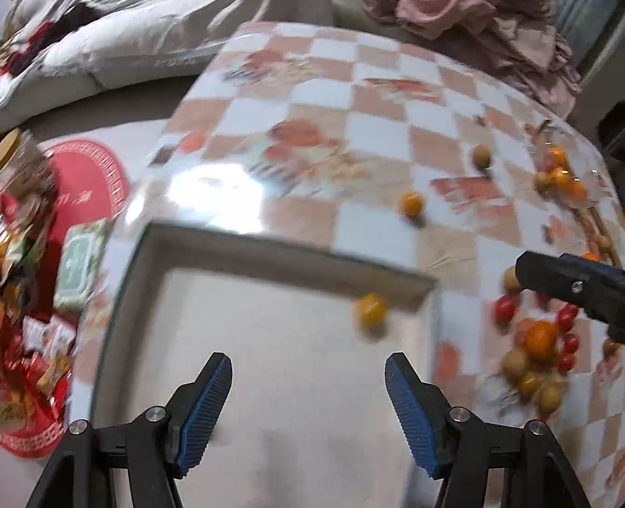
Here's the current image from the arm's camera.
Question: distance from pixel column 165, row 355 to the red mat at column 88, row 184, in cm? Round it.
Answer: 52

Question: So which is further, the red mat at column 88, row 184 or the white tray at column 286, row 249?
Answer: red mat

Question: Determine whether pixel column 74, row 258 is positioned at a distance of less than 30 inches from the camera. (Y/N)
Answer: Y

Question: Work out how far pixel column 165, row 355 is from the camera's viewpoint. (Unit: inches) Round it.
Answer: 7

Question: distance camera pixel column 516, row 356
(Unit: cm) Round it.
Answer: 18

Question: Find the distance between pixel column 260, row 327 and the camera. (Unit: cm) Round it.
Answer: 19

